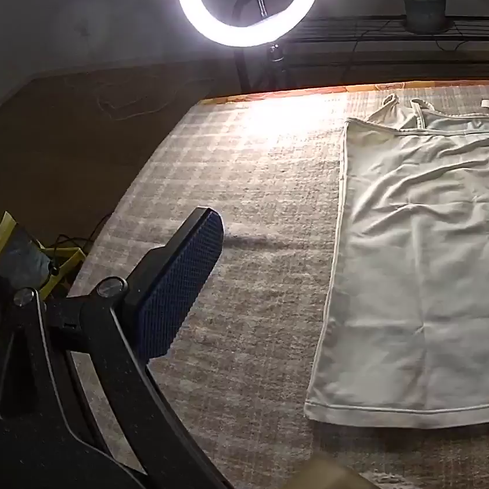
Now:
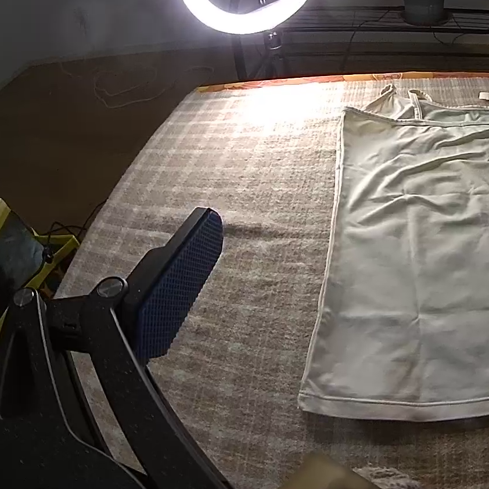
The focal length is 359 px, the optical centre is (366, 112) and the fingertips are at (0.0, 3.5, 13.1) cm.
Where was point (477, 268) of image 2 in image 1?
[481, 275]
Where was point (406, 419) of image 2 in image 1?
[412, 426]
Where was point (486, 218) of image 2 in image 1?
out of view
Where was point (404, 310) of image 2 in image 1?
[409, 319]
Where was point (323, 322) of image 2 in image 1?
[328, 332]
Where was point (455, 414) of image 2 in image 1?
[460, 421]
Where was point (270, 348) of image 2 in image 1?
[276, 358]
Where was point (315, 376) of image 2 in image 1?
[320, 385]
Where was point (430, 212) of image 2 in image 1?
[434, 221]
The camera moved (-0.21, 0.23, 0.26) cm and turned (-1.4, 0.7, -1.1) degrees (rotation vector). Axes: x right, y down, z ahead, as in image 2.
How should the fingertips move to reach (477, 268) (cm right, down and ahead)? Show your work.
Same point in image 1: (481, 275)
Lens distortion: too large to triangulate
Depth ≈ 29.9 cm
Right of the camera ≈ 10.2 cm
Down from the camera ≈ 14.4 cm
From the fingertips = (right, down, depth) − fingertips = (10.2, 14.4, 29.9) − (0.0, 3.5, 13.1) = (10.2, 10.9, 16.8) cm
Is that point where the fingertips would close? no
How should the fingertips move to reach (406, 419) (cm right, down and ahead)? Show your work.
Same point in image 1: (412, 426)
Lens distortion: too large to triangulate
Depth ≈ 18.7 cm
Right of the camera ≈ 2.9 cm
Down from the camera ≈ 22.3 cm
From the fingertips = (right, down, depth) − fingertips = (2.9, 22.3, 18.7) − (0.0, 3.5, 13.1) = (2.9, 18.8, 5.6) cm
Is that point where the fingertips would close? no
